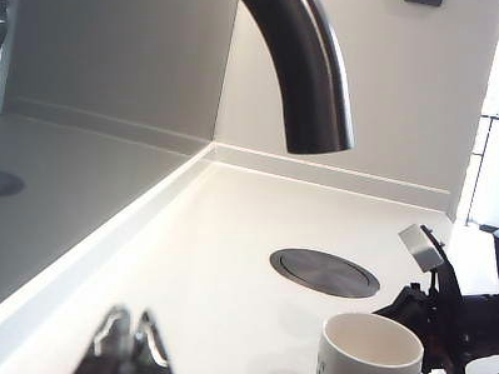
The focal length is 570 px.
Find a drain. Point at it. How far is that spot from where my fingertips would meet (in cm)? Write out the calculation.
Where the fingertips would meet: pixel (132, 333), depth ≈ 9.5 cm
Drain: pixel (320, 272), depth ≈ 86.7 cm
Forward = object depth − fingertip depth = 86.7 − 9.5 = 77.2 cm
Right of the fingertips ≈ 21.1 cm
Down from the fingertips ≈ 21.6 cm
Total distance = √(forward² + right² + down²) = √(77.2² + 21.1² + 21.6²) = 82.9 cm
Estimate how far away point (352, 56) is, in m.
1.33
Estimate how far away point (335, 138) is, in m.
0.20
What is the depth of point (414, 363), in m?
0.47
